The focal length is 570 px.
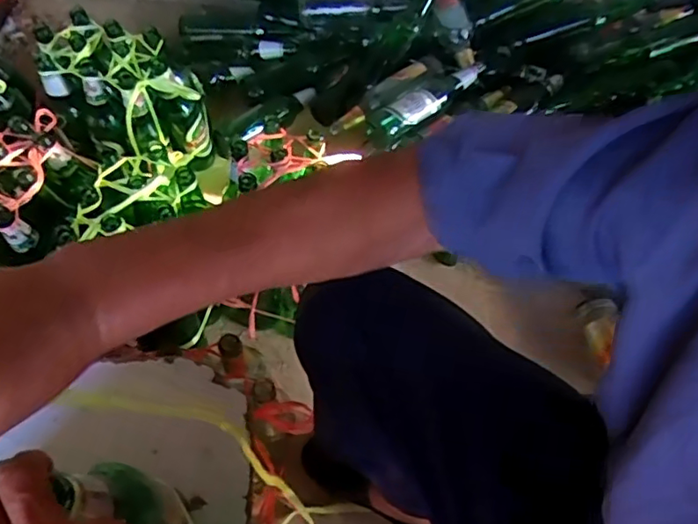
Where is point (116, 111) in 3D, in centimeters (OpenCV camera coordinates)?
(-37.5, -24.3, 92.0)

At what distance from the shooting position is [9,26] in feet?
3.878

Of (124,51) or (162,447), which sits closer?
(162,447)

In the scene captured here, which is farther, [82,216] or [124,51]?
[124,51]

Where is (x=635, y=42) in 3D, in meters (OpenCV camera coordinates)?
(0.554, -0.425, 1.105)

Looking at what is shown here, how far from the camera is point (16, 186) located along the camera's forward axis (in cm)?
77.9

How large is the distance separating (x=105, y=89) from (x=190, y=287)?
71.3cm

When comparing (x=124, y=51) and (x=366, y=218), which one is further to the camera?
(x=124, y=51)

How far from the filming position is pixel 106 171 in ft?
2.544

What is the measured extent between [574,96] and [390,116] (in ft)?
1.155

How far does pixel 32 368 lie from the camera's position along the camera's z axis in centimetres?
27.0

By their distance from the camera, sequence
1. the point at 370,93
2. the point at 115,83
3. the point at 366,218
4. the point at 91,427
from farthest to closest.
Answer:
the point at 370,93 > the point at 115,83 > the point at 91,427 > the point at 366,218

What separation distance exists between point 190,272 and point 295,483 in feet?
1.891

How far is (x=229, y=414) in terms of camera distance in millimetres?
575

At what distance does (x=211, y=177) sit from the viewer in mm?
1081

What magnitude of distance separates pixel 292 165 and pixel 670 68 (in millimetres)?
732

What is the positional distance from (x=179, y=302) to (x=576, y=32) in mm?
1042

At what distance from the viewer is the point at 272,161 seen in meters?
0.831

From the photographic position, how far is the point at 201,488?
558mm

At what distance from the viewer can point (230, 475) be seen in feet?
1.821

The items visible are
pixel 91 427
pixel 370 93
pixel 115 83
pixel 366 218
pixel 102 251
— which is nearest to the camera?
pixel 102 251

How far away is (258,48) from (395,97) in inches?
12.18

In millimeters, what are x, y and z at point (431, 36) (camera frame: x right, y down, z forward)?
(168, -460, 1163)
